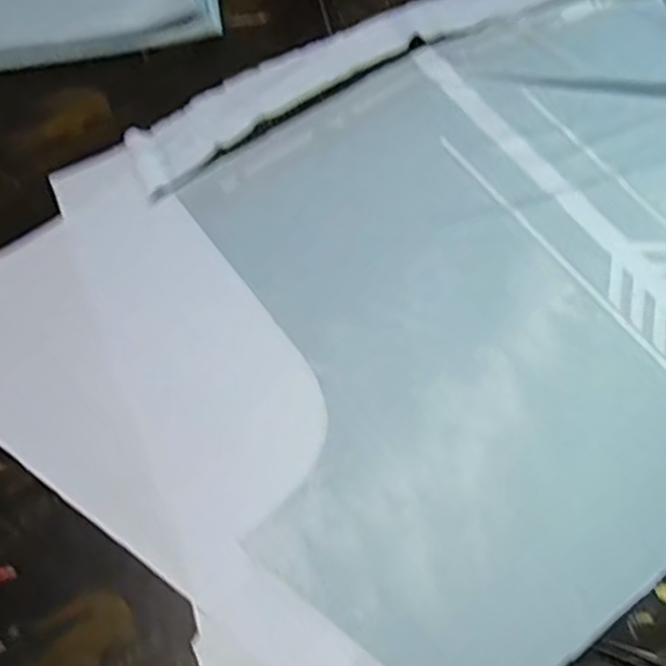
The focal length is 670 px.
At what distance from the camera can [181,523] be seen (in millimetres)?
557

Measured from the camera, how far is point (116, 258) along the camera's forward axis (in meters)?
0.654

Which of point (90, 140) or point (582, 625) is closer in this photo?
point (582, 625)

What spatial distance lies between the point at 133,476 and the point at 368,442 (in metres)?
0.198

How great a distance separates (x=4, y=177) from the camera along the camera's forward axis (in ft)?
2.312

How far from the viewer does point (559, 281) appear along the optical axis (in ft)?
1.980

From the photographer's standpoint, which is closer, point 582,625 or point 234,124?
point 582,625

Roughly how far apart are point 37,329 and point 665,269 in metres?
0.575

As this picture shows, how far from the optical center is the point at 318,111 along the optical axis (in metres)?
0.714

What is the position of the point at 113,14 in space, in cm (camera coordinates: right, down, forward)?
(-22.5, -33.0, 75.2)

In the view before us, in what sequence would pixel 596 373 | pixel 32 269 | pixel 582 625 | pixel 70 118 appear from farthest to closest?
pixel 70 118 > pixel 32 269 > pixel 596 373 > pixel 582 625

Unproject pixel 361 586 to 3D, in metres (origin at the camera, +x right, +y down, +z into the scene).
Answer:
(0.023, 0.204, 0.524)

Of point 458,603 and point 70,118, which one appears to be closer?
point 458,603

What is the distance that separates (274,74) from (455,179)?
0.228 meters

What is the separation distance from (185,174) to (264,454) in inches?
11.48

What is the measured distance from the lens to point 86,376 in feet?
2.000

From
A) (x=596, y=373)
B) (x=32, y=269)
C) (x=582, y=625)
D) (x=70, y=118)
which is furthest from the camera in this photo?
(x=70, y=118)

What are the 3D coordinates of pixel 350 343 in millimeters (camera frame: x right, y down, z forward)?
(18, 11, 603)

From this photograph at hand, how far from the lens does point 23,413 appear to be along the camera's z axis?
600 mm

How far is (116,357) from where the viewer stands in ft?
2.023

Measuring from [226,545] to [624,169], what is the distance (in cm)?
51.5

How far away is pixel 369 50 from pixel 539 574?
1.824ft

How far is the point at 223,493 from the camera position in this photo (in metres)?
0.564
